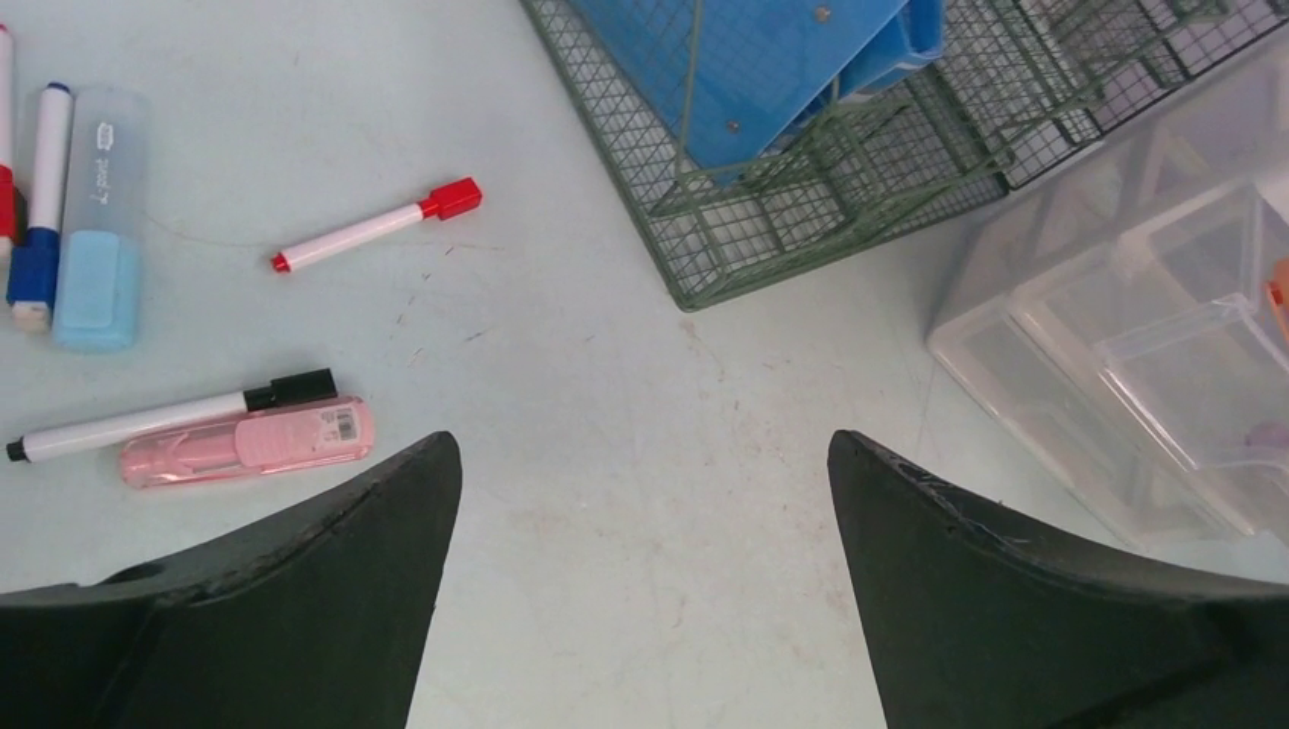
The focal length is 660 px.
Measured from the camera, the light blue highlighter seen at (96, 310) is 24.0 centimetres away.
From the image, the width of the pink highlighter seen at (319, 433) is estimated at 2.3 centimetres.
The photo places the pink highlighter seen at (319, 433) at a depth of 26.2 centimetres.
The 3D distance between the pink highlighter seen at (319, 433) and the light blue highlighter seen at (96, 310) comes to 9.0 centimetres.
